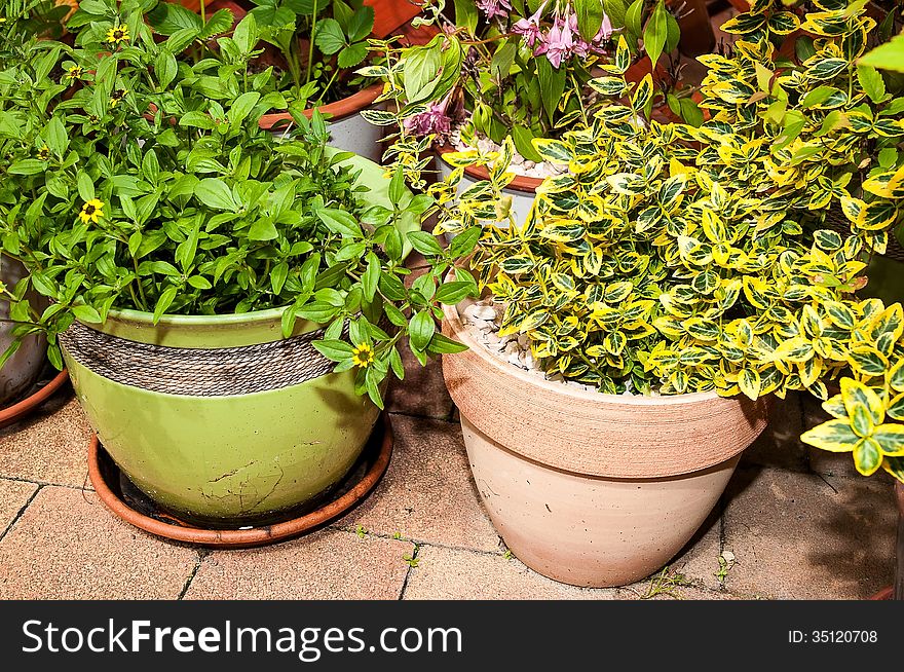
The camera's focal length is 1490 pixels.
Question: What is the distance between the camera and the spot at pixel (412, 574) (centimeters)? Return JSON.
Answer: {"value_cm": 140.7}

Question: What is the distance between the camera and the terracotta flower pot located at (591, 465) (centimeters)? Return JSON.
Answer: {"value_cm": 124.6}

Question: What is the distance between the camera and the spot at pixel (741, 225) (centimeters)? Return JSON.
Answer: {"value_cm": 121.2}

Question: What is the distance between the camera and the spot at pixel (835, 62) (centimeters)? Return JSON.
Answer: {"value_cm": 117.6}

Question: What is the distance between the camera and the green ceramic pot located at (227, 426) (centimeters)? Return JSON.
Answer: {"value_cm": 130.3}

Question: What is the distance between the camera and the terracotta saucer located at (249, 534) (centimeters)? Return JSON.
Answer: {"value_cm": 139.9}

